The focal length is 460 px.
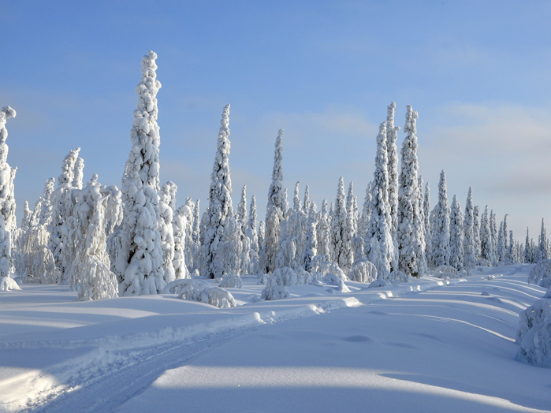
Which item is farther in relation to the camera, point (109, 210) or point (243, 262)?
point (243, 262)

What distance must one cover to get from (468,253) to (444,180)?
413 inches

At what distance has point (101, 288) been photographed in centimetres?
1367

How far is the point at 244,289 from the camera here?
800 inches

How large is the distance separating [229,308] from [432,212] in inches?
2461

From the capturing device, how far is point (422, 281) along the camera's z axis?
3195 centimetres

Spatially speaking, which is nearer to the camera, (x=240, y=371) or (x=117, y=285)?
(x=240, y=371)

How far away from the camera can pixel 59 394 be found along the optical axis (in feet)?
16.8

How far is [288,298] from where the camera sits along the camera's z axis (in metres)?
16.2

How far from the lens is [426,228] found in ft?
208

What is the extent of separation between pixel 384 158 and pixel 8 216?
24.3m

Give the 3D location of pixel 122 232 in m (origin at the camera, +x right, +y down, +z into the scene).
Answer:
(-5.34, 0.88, 16.53)

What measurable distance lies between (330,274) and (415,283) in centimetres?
997

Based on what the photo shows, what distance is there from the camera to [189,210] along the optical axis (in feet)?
87.7

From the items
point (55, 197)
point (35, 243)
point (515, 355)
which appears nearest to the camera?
point (515, 355)

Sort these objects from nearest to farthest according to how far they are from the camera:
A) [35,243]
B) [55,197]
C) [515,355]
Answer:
[515,355]
[55,197]
[35,243]

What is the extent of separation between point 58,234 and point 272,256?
63.4 ft

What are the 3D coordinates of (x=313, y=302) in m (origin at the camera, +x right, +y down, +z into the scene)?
(1.18, 2.96, 14.31)

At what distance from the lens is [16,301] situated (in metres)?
14.0

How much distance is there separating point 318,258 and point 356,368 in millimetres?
21637

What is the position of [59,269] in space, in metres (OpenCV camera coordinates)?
(-11.20, 3.23, 24.82)

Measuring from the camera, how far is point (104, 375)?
5.88 m
